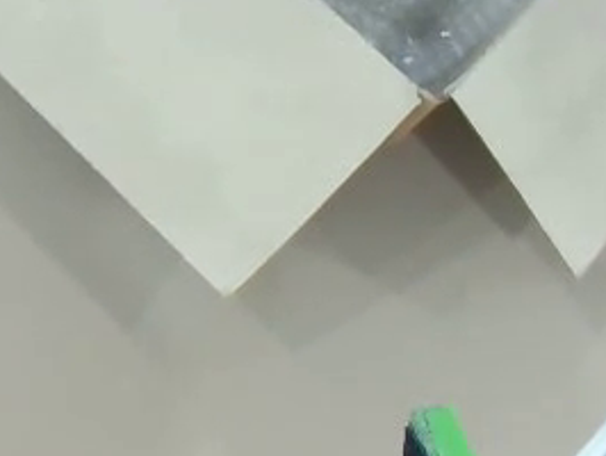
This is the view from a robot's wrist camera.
> The spot at (602, 51) nearer to the lens than the spot at (235, 384)?
Yep.
> Report the depth value at the spot at (21, 322). In mm, please. Tell me briefly.
433 mm.
> What depth would a depth sensor at the camera report for the spot at (534, 413), in mm? Answer in a sentence.
It's 456 mm away.
> Could you tell me how far apart the spot at (21, 322) and the spot at (235, 384) really are, in mm? Tell me briefly.
Around 123 mm.
> Distance of the spot at (399, 37) from the lens, in mm? Tell me briefly.
Maybe 455 mm.
> Is the gap between the camera and the spot at (329, 349) smaller than 320 mm?
Nope.
